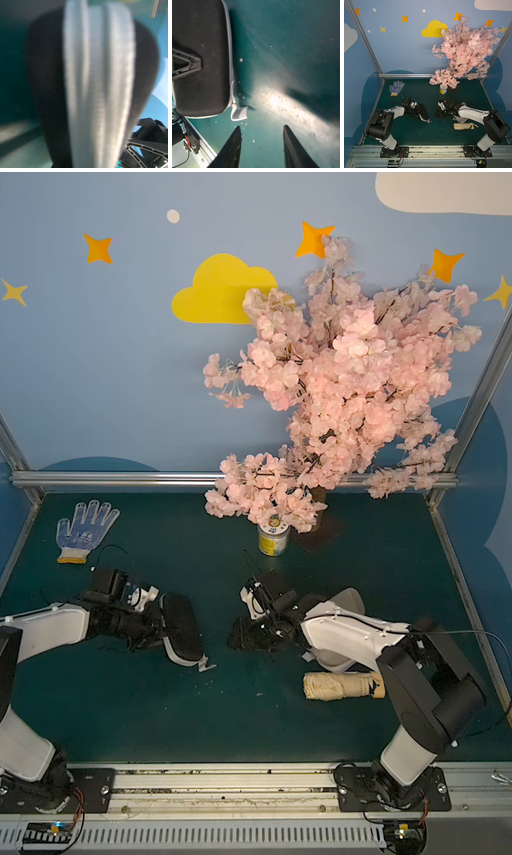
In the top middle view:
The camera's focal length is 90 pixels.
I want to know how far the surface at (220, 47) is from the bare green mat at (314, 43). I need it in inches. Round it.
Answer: Roughly 5 inches
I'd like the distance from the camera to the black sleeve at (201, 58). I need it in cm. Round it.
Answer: Roughly 14 centimeters
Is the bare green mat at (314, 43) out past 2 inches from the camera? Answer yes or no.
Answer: Yes
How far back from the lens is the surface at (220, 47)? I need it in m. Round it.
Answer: Roughly 0.14 meters
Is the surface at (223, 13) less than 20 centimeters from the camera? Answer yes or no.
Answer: Yes
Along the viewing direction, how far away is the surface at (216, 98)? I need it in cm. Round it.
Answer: Roughly 14 centimeters
